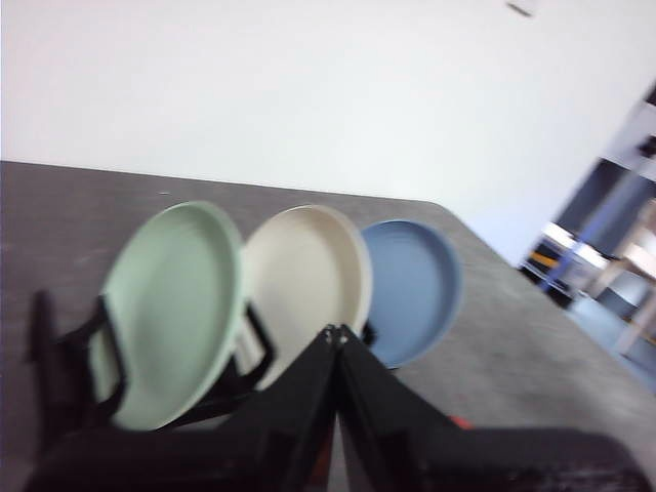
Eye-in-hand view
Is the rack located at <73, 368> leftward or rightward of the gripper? Left, as far as I can tell.
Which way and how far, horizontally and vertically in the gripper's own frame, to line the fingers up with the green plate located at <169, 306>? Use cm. Go 15.5cm to the left and 13.4cm down.
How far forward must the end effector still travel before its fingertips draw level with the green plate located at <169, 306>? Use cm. 27.4cm forward.
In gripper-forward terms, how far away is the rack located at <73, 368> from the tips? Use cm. About 24.1cm, forward only.
